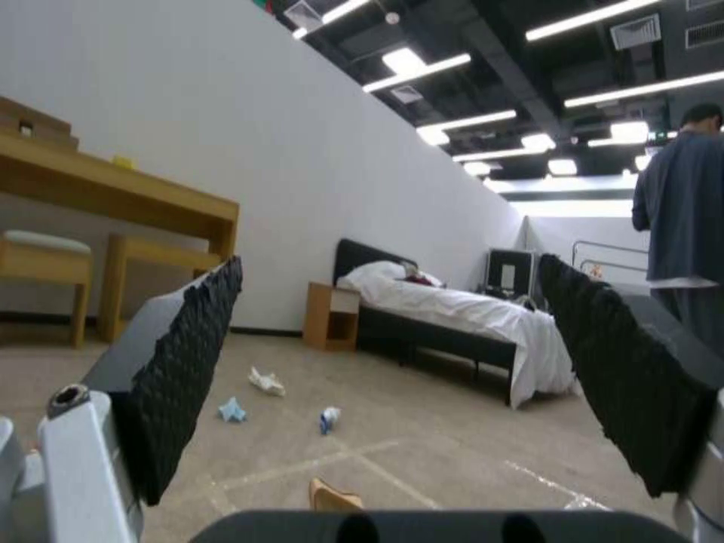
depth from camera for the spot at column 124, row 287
approx. 2.559 metres
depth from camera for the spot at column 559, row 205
approx. 7.494 metres
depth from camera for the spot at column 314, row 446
approx. 1.348 metres
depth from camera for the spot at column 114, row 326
approx. 2.116 metres
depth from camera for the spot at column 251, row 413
approx. 1.532 metres
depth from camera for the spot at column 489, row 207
approx. 6.204 metres
